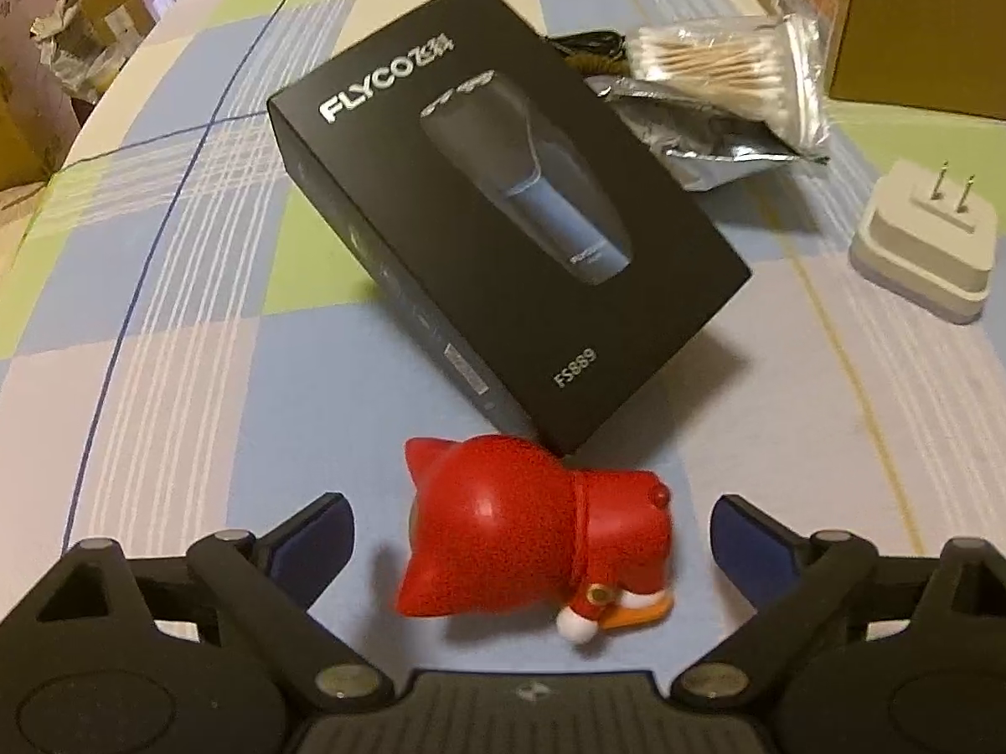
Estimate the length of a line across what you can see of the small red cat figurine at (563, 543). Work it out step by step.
Real size ≈ 6.5 cm
Endpoints: (410, 518), (667, 560)
Apparent size = √((667 − 410)² + (560 − 518)²) = 260 px
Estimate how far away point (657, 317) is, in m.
0.17
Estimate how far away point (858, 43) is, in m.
0.29
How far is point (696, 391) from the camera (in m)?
0.21
